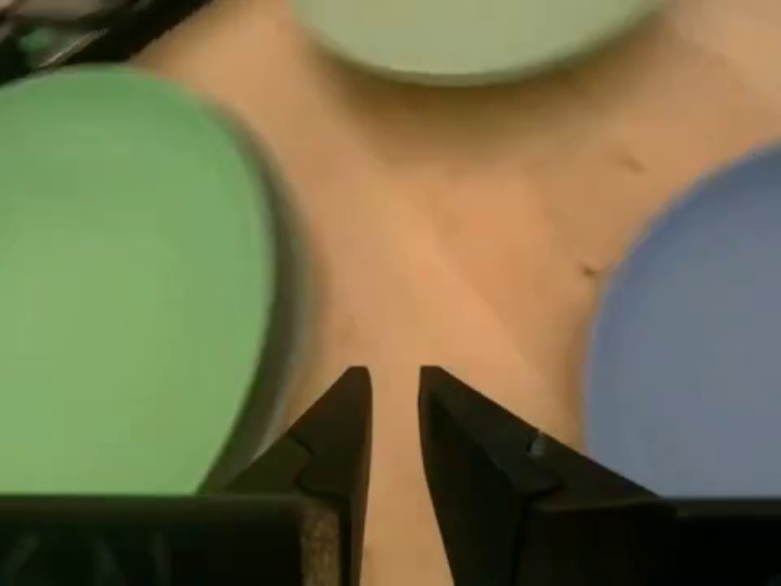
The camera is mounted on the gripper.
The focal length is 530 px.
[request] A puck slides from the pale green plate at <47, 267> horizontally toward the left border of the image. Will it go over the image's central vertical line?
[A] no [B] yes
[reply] A
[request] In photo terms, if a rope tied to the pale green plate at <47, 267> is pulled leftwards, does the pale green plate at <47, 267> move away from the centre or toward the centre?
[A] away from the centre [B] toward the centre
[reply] A
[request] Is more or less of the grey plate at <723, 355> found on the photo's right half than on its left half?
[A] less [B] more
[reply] B
